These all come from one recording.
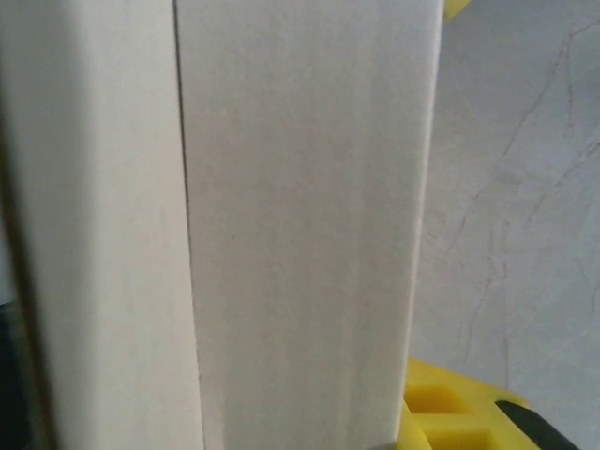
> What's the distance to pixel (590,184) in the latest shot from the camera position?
I'd say 6.0 inches.
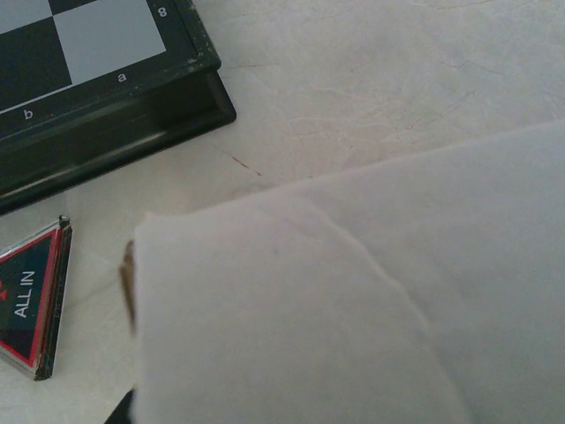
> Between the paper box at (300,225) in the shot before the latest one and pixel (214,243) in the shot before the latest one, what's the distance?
Roughly 0.5 inches in a straight line.
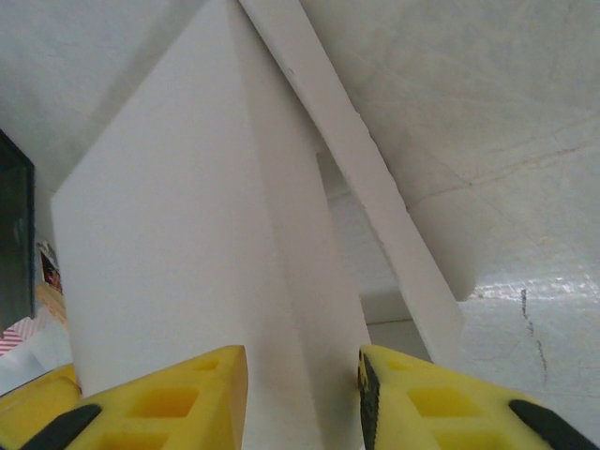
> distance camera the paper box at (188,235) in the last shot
Roughly 4.6 inches.
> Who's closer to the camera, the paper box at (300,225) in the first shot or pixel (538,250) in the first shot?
The paper box at (300,225) in the first shot is nearer.
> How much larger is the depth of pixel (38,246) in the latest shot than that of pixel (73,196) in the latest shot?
6.6 inches more distance.
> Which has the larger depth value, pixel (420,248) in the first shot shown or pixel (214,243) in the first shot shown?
Pixel (420,248) in the first shot shown, by depth.
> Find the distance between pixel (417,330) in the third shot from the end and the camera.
7.0 inches.
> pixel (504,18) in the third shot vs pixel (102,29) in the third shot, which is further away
Pixel (102,29) in the third shot is the more distant one.
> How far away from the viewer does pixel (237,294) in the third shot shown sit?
About 4.0 inches from the camera.
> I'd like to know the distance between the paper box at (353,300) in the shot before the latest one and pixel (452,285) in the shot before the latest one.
The distance is about 1.7 inches.
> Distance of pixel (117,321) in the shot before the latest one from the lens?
It's roughly 6.0 inches from the lens.
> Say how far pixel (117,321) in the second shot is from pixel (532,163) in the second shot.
Roughly 8.1 inches in a straight line.
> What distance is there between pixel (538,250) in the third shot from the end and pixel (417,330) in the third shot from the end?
approx 2.5 inches
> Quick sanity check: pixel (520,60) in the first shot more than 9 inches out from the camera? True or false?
false
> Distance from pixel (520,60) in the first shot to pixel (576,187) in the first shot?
Close to 2.4 inches.
